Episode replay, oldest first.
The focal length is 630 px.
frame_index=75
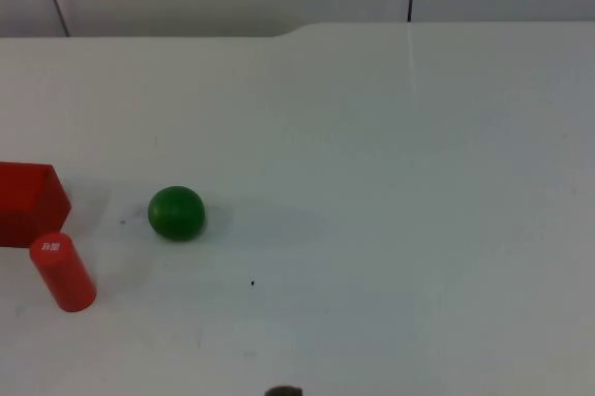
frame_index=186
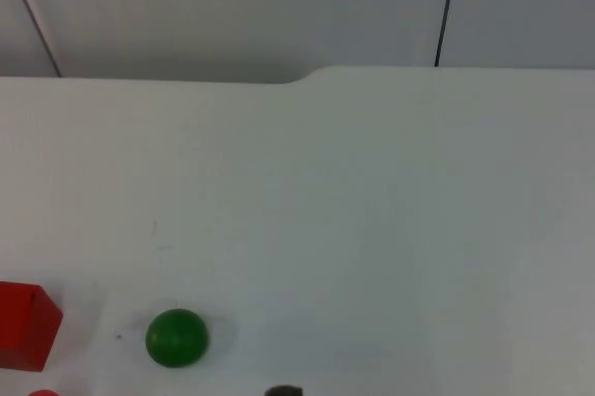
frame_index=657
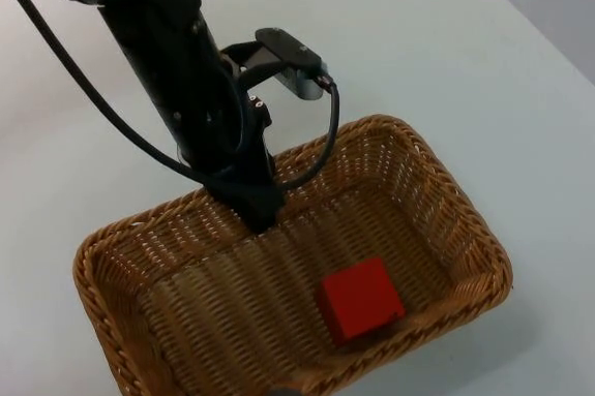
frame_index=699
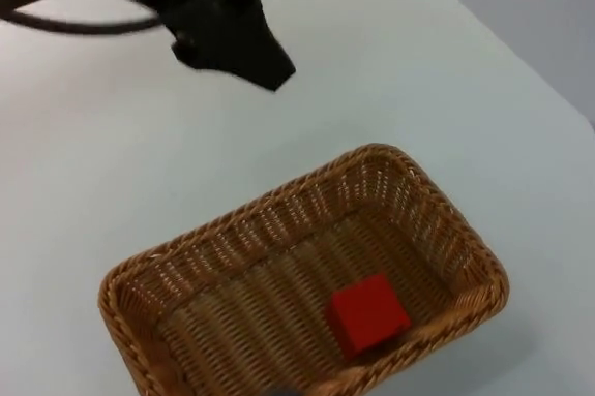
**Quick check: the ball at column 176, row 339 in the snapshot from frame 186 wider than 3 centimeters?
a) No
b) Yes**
b) Yes

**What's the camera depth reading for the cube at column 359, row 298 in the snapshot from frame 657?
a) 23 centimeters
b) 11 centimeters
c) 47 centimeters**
c) 47 centimeters

